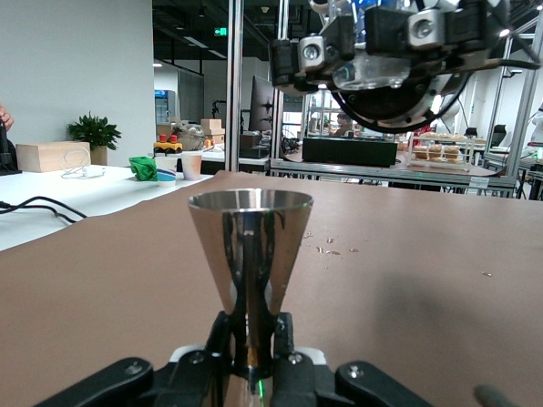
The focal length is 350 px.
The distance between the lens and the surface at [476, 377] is 28.6 cm.
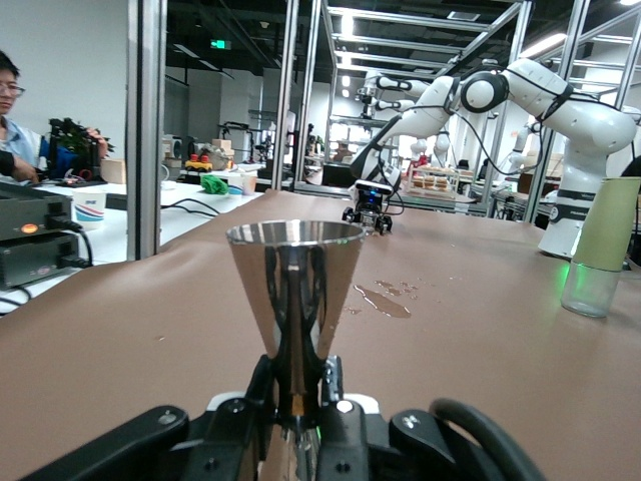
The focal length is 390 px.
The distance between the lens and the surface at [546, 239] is 113.0 cm.
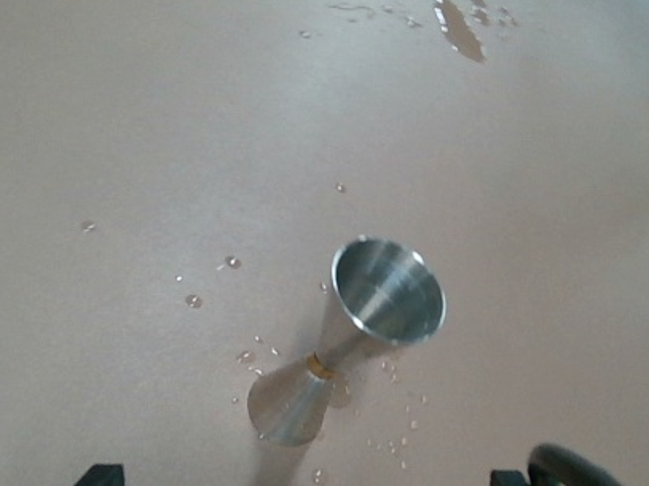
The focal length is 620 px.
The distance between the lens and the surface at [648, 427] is 41.7 cm.
